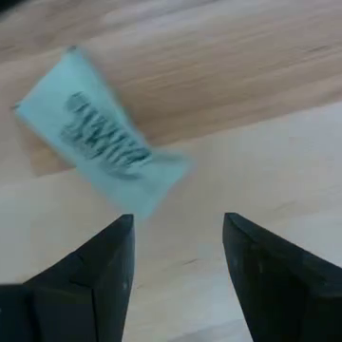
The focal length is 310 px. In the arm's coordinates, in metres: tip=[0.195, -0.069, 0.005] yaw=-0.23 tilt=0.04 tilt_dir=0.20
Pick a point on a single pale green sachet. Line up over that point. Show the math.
Single pale green sachet: pixel (100, 144)
Where the gripper would land: (176, 203)
Offset right in the image ≈ -0.030 m
Offset up in the image ≈ 0.027 m
Image right, in the arm's axes = (cos(yaw), sin(yaw)) = (cos(-0.23), sin(-0.23)) = (0.974, -0.228)
Image up, in the arm's axes = (-sin(yaw), cos(yaw)) = (0.228, 0.974)
Move = offset right * image right + offset up * image up = -0.030 * (0.974, -0.228) + 0.027 * (0.228, 0.974) = (-0.023, 0.033) m
New position = tip + move = (0.195, -0.069) + (-0.023, 0.033) = (0.172, -0.036) m
Length of the move = sqrt((-0.023)^2 + 0.033^2) = 0.040 m
Lined up already (within 0.02 m)? 0.040 >= 0.02, so no
